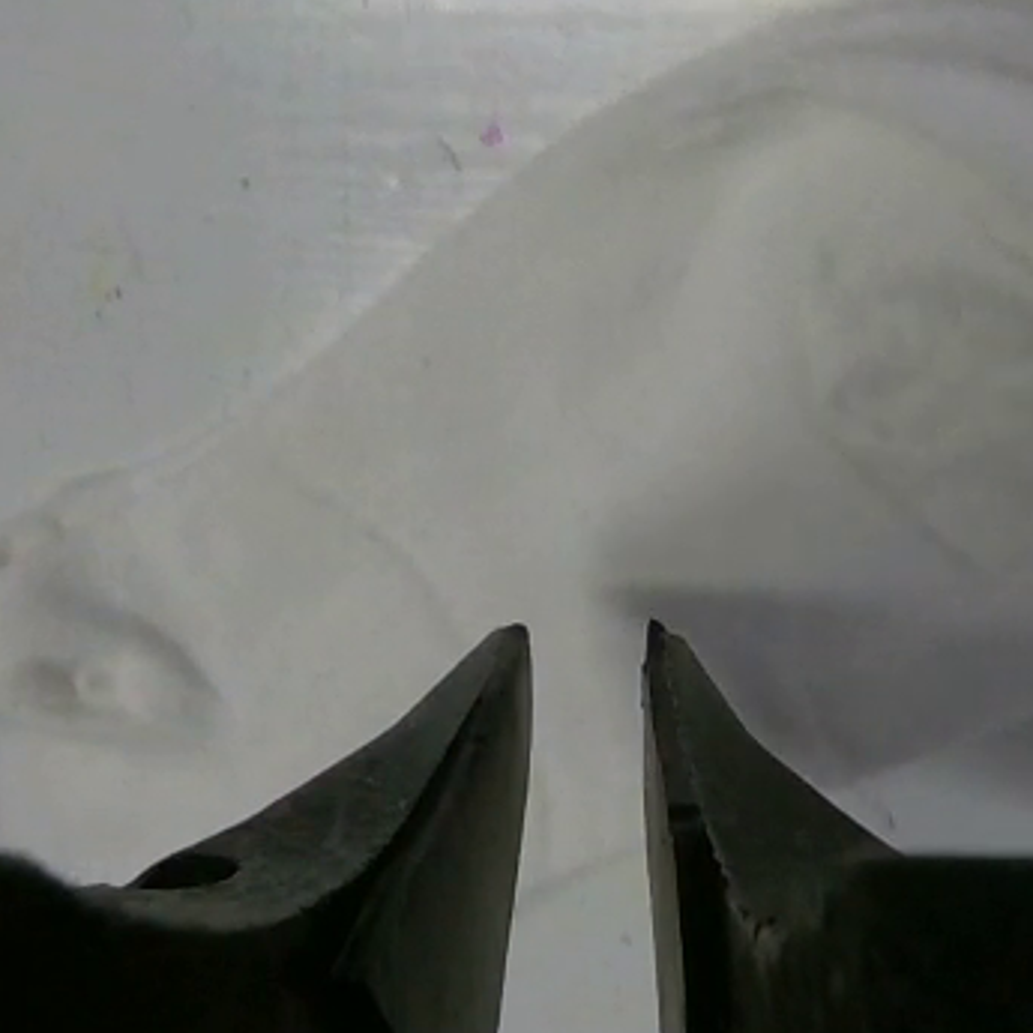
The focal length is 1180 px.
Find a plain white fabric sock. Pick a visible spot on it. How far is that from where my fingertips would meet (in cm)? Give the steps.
Where the fingertips would meet: pixel (584, 664), depth ~ 14.9 cm
Plain white fabric sock: pixel (890, 357), depth ~ 14.2 cm
Ahead = object depth - fingertip depth = 14.2 - 14.9 = -0.7 cm
Right of the fingertips ~ 3.7 cm
Down from the fingertips ~ -3.8 cm
Total distance = sqrt(ahead**2 + right**2 + down**2) = sqrt((-0.7)**2 + 3.7**2 + (-3.8)**2) = 5.3 cm
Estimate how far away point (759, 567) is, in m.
0.158
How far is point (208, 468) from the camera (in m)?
0.188
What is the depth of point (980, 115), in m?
0.129
